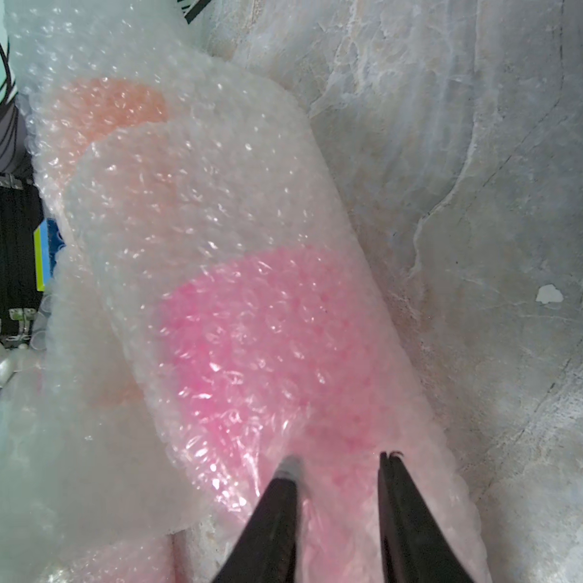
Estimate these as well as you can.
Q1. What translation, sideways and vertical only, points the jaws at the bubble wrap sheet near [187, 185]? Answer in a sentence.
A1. Relative to where the gripper currently aims, the bubble wrap sheet near [187, 185] lies 0.054 meters to the left and 0.066 meters up.

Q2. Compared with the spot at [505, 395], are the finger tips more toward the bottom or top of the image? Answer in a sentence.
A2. The finger tips are closer to the bottom edge than the spot at [505, 395].

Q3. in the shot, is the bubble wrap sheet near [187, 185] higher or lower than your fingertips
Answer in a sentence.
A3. In the shot, the bubble wrap sheet near [187, 185] appears higher than the fingertips.

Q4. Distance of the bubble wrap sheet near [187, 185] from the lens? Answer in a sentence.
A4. The estimated depth of the bubble wrap sheet near [187, 185] from the camera is 0.122 meters.

